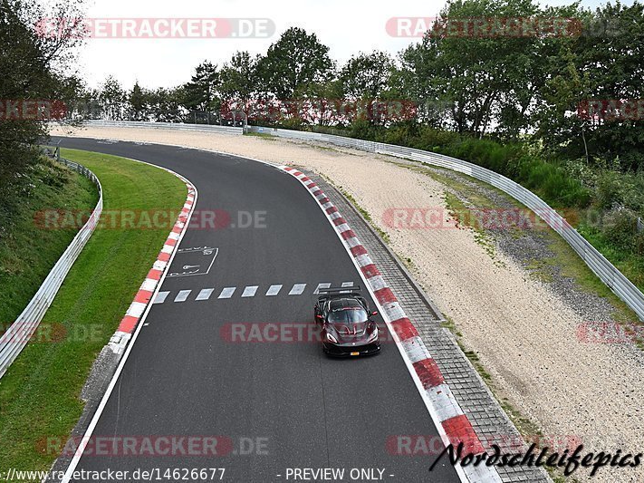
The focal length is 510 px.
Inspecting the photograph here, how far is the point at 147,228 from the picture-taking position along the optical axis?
2337 cm

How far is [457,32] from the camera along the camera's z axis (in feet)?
138

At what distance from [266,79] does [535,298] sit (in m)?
61.7

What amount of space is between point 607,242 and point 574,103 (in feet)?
42.7

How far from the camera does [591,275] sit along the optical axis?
18.9 m

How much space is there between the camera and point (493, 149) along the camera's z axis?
32202 mm

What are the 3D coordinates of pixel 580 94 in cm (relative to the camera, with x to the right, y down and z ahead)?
(1517, -862, 2987)

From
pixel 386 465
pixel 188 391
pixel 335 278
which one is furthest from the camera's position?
pixel 335 278

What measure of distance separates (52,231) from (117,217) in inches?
143

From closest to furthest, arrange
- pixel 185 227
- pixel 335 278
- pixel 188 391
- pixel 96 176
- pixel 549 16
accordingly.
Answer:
pixel 188 391, pixel 335 278, pixel 185 227, pixel 96 176, pixel 549 16

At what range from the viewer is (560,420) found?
37.2ft

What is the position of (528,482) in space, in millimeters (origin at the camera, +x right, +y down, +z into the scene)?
(3912, 4563, 9653)

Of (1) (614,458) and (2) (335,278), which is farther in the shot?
(2) (335,278)

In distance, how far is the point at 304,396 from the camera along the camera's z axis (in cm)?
1208

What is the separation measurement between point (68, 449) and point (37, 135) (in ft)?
42.3

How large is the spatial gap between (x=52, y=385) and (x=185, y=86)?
2575 inches

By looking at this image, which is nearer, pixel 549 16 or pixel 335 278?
pixel 335 278

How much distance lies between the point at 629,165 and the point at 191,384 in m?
28.2

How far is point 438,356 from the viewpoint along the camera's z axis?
1360 centimetres

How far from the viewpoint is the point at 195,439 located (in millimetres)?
10885

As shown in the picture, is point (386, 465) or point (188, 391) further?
point (188, 391)

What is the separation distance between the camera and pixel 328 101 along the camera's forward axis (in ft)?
184

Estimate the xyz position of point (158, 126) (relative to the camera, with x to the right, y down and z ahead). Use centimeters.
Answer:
(-1903, -1344, 6063)
